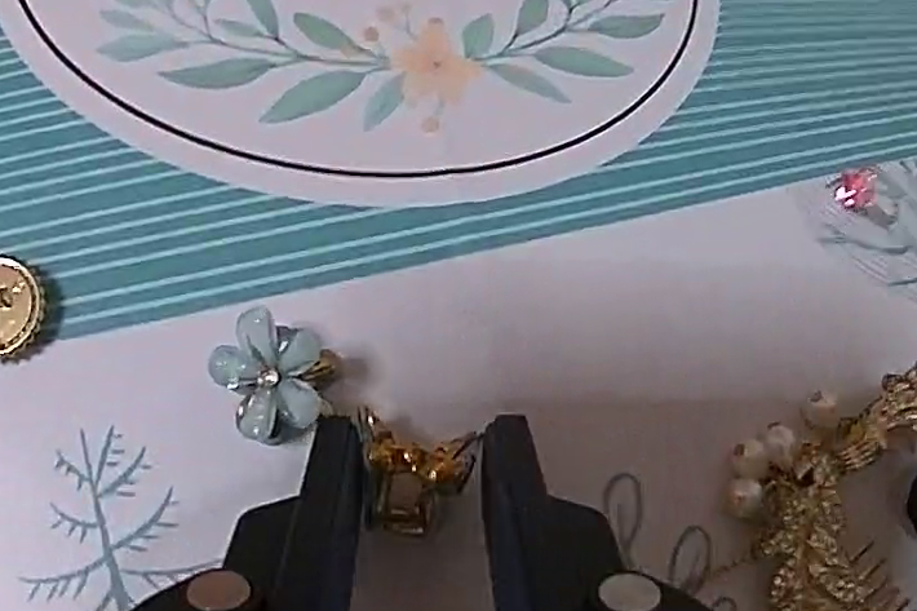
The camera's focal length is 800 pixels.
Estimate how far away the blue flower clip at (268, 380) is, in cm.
13.8
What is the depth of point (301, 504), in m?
0.097
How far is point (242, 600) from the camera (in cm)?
7.7
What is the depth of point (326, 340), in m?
0.141
